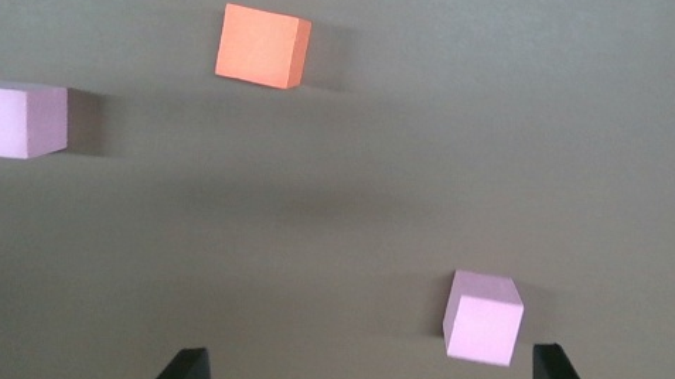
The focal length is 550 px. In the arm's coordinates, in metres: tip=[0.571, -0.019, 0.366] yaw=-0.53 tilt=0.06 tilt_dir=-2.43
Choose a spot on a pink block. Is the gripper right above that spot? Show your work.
Pink block: pixel (483, 317)
Where the gripper would land: (402, 147)
Gap right in the image ≈ 0.073 m
Gap up in the image ≈ -0.150 m
Image right, in the arm's axes = (cos(yaw), sin(yaw)) = (cos(-0.53), sin(-0.53)) = (0.863, -0.506)
Image up, in the arm's axes = (-sin(yaw), cos(yaw)) = (0.506, 0.863)
Move = gap right · image right + gap up · image up = 0.073 · (0.863, -0.506) + (-0.150) · (0.506, 0.863) = (-0.013, -0.166) m
Goal = tip + move = (0.571, -0.019) + (-0.013, -0.166) = (0.558, -0.185) m
Distance to move = √((-0.013)² + (-0.166)²) = 0.167 m
Lined up (within 0.02 m)? 0.167 ≥ 0.02, so no
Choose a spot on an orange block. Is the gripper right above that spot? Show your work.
Orange block: pixel (262, 48)
Where the gripper would land: (402, 147)
Gap right in the image ≈ -0.114 m
Gap up in the image ≈ 0.094 m
Image right, in the arm's axes = (cos(yaw), sin(yaw)) = (cos(-0.53), sin(-0.53)) = (0.863, -0.506)
Image up, in the arm's axes = (-sin(yaw), cos(yaw)) = (0.506, 0.863)
Move = gap right · image right + gap up · image up = -0.114 · (0.863, -0.506) + 0.094 · (0.506, 0.863) = (-0.051, 0.139) m
Goal = tip + move = (0.571, -0.019) + (-0.051, 0.139) = (0.520, 0.120) m
Distance to move = √((-0.051)² + 0.139²) = 0.148 m
Lined up (within 0.02 m)? 0.148 ≥ 0.02, so no
